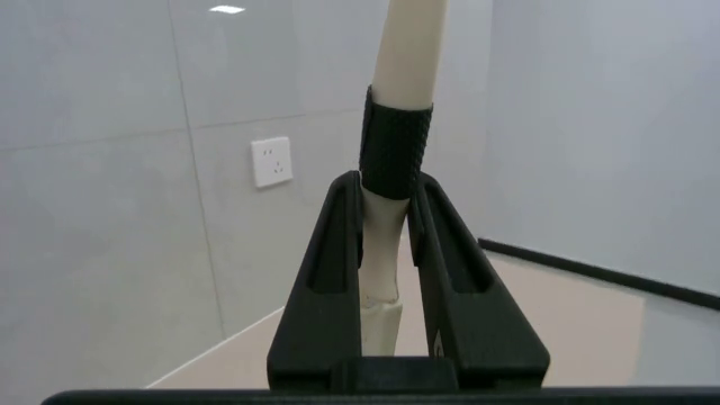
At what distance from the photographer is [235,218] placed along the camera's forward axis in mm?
522

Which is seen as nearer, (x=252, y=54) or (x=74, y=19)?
(x=74, y=19)

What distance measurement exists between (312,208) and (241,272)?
0.501 ft

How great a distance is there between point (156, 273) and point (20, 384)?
0.156 metres

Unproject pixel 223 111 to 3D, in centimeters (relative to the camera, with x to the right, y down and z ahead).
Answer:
(-17.8, -12.5, 48.2)

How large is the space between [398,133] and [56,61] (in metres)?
0.404

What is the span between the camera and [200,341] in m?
0.513

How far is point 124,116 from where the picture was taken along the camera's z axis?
0.396 metres

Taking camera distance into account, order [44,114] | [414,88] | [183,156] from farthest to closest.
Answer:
1. [183,156]
2. [44,114]
3. [414,88]

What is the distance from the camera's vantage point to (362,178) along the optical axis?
4.26 inches

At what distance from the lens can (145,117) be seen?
41.2 cm

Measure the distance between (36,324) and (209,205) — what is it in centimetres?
21.3

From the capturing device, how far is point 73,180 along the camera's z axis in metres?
0.371

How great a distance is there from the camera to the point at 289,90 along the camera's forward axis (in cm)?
55.0

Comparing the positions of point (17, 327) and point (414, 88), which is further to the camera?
point (17, 327)

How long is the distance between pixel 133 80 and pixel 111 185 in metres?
0.116

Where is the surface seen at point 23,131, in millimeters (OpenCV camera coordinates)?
(-309, -70, 336)

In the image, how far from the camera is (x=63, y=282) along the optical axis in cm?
38.0

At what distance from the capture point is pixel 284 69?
540 millimetres

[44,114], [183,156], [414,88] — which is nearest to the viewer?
[414,88]

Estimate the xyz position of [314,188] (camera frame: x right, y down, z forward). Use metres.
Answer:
(-0.074, -0.031, 0.611)

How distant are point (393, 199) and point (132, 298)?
0.445 metres
